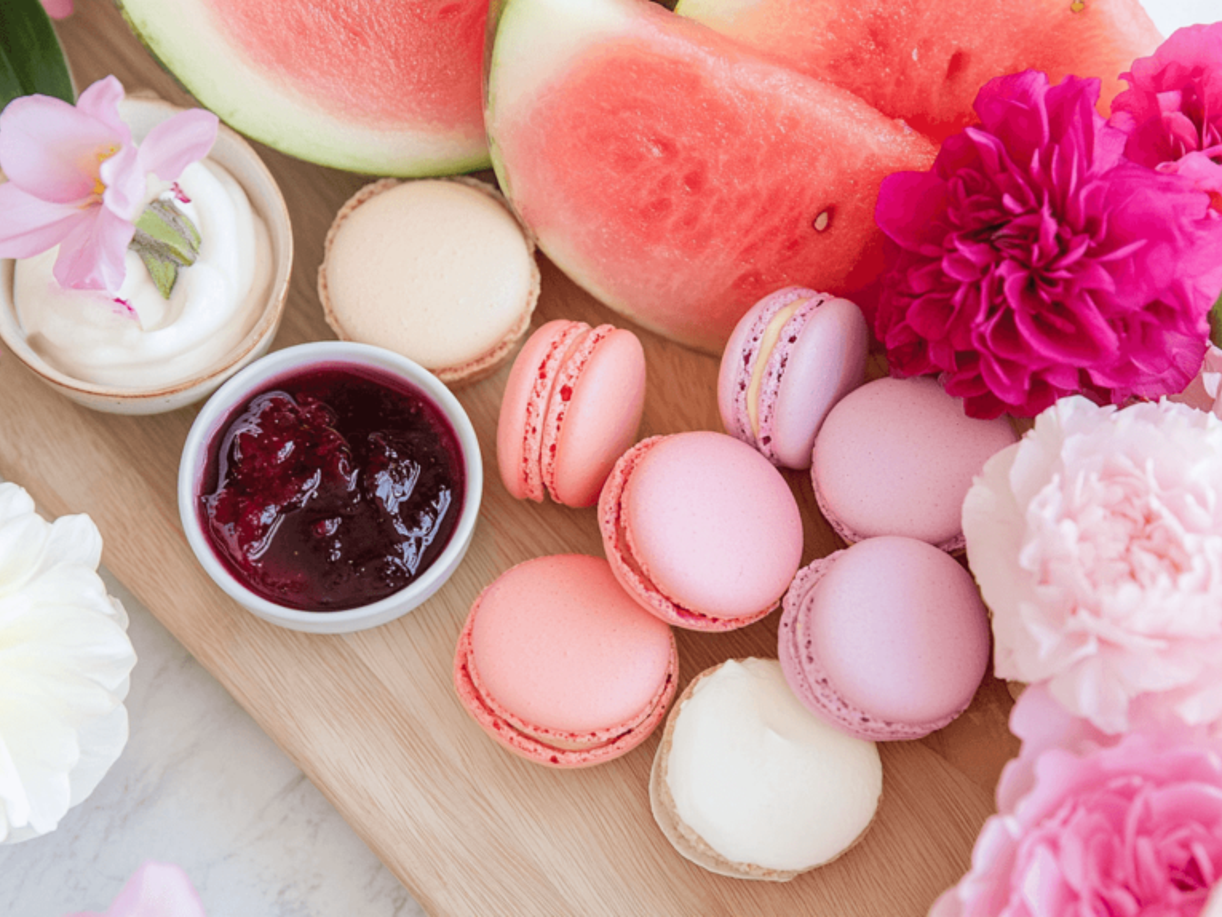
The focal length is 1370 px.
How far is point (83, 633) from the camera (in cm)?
24.9
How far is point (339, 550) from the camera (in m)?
0.30
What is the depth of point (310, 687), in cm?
31.8
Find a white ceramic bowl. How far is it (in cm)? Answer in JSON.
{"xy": [238, 355], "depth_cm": 30.4}
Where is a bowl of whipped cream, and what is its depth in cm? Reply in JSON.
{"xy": [139, 312], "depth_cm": 29.8}
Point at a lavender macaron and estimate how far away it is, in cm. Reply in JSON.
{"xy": [884, 639], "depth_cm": 29.2}
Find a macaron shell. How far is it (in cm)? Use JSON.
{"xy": [564, 662], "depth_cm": 30.2}
